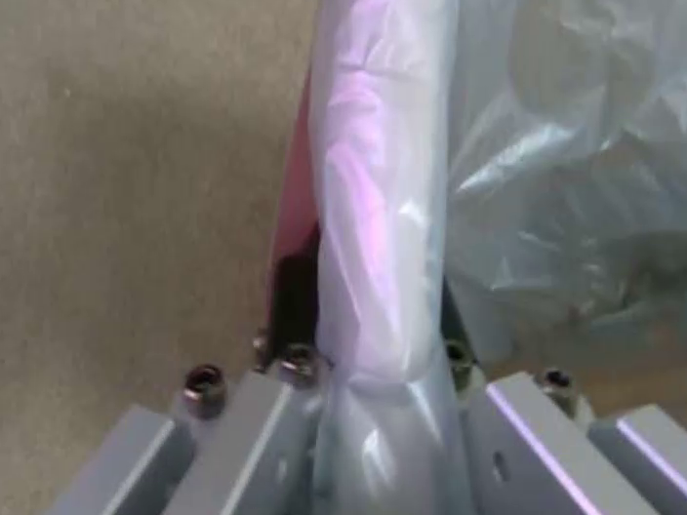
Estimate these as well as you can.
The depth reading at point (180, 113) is 33.5 centimeters.
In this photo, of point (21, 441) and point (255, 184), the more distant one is point (255, 184).
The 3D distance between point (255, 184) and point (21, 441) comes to 19.1 centimeters.
